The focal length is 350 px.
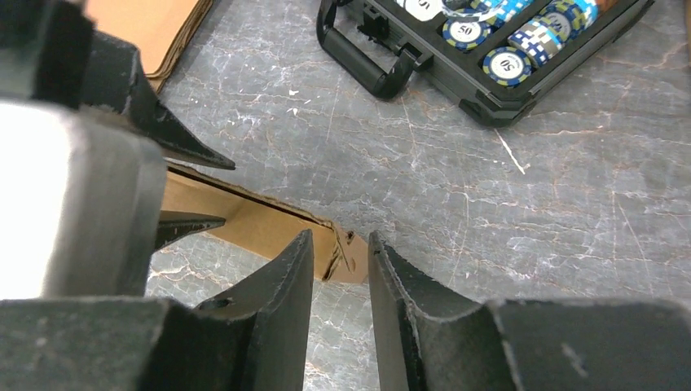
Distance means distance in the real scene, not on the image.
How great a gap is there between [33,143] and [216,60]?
1.430 ft

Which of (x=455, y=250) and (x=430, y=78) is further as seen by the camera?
(x=430, y=78)

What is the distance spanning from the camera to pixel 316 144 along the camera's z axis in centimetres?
37.0

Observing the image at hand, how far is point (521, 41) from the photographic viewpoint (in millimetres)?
297

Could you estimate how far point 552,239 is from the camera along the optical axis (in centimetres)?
30.4

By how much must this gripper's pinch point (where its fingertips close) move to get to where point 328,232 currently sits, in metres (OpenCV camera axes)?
(-0.007, 0.004, 0.050)

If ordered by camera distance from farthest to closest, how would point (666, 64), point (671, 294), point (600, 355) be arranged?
point (666, 64)
point (671, 294)
point (600, 355)

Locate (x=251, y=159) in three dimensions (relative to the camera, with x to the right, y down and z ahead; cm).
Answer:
(-9.9, -4.0, 37.7)

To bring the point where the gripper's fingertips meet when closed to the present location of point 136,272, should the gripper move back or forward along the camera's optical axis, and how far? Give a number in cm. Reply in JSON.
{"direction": "back", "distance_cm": 8.6}

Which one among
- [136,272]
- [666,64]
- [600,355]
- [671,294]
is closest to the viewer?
[600,355]

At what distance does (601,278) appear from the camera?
0.288 meters

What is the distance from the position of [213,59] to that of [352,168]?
9.18 inches

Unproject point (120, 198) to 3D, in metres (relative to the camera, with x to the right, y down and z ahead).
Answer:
(-0.034, 0.000, 0.054)

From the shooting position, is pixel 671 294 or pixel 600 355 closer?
pixel 600 355

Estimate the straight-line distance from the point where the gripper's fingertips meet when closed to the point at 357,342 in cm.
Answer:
18.7

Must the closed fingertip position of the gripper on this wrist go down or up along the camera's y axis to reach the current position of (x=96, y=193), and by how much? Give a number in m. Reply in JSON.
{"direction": "up", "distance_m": 0.017}

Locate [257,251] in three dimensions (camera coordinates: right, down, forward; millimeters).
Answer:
(-51, 33, 211)

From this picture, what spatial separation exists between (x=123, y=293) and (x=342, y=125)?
328 millimetres

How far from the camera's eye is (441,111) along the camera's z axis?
1.184 ft

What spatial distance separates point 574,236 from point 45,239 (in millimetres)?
351

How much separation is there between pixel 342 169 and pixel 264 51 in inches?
7.37

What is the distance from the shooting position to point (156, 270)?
352 millimetres

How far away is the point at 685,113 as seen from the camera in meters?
0.322

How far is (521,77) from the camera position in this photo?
11.92 inches

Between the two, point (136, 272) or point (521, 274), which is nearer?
point (136, 272)

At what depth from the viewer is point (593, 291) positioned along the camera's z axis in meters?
0.286

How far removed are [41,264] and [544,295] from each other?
0.329 meters
